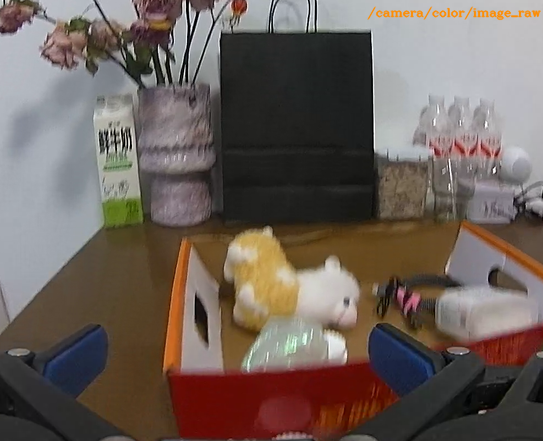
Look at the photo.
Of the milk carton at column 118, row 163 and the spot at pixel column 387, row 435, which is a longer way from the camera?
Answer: The milk carton at column 118, row 163
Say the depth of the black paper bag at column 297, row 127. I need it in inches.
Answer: ~26.2 inches
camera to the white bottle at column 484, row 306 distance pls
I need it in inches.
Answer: ~12.0 inches
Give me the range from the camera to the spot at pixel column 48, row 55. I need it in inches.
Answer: ~19.4 inches
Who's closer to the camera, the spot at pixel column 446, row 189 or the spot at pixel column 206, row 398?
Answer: The spot at pixel column 206, row 398
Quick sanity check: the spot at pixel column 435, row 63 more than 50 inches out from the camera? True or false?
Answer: False
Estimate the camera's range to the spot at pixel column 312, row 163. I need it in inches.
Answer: ~26.8 inches
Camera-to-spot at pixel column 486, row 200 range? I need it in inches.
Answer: ~27.2 inches
